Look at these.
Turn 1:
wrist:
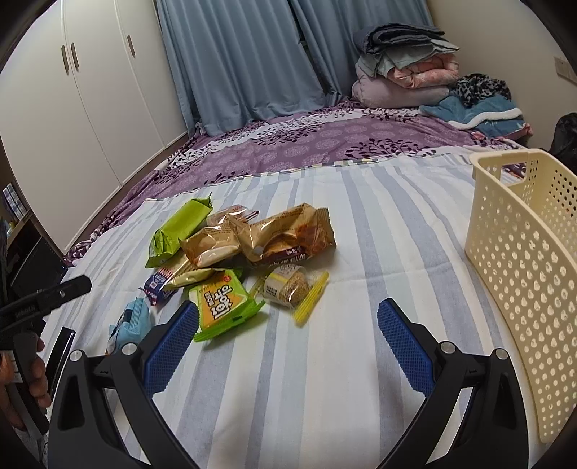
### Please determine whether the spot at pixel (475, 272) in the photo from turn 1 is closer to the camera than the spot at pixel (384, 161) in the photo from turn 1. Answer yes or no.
Yes

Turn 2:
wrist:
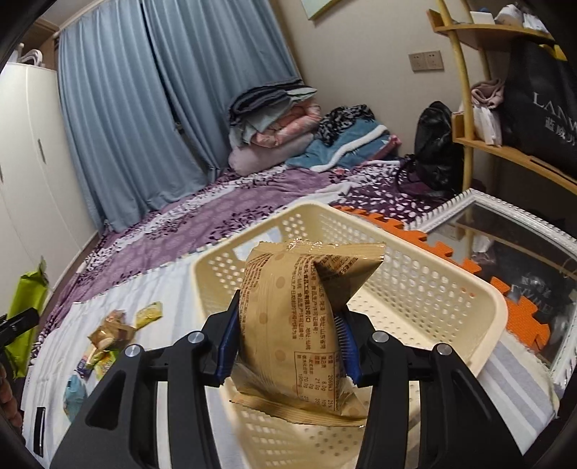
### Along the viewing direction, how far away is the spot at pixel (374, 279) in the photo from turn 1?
0.204 m

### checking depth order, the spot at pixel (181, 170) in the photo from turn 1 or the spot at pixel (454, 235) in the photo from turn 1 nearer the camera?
The spot at pixel (454, 235) in the photo from turn 1

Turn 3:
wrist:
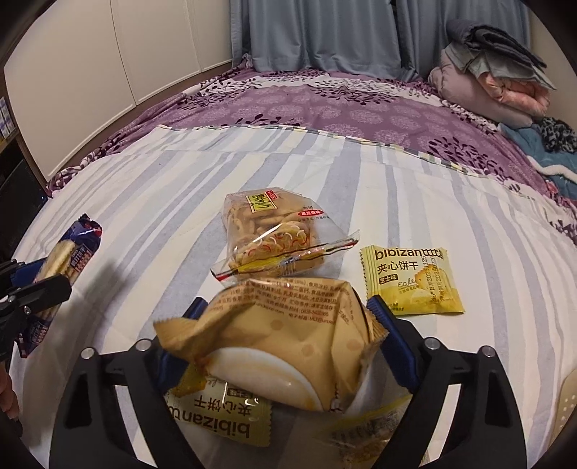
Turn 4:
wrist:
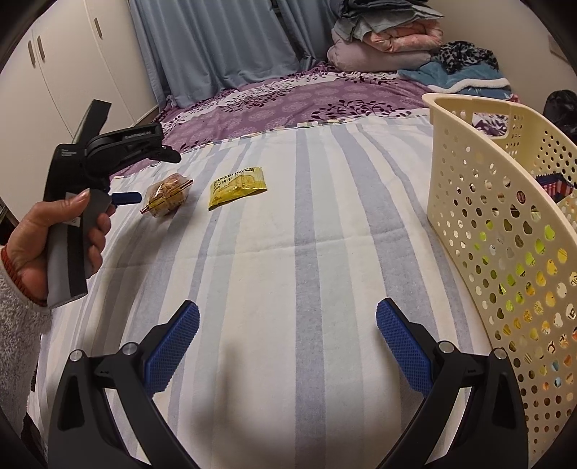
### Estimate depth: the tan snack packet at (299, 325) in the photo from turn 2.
0.080 m

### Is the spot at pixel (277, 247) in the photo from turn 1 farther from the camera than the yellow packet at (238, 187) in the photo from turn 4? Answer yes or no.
No

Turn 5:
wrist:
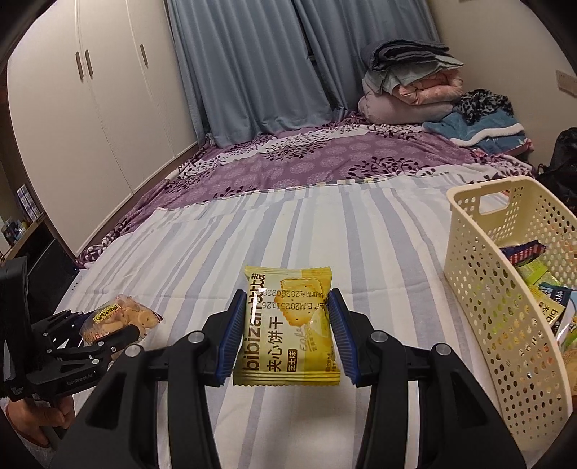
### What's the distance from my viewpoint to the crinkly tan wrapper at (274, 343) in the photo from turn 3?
0.080 m

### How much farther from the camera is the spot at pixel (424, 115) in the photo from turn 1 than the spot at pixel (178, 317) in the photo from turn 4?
0.740 m

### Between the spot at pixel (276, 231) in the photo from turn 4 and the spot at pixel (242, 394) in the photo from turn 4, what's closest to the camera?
The spot at pixel (242, 394) in the photo from turn 4

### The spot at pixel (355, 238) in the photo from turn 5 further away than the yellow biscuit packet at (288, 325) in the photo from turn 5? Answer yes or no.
Yes

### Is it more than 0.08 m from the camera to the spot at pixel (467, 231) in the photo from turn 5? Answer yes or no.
Yes

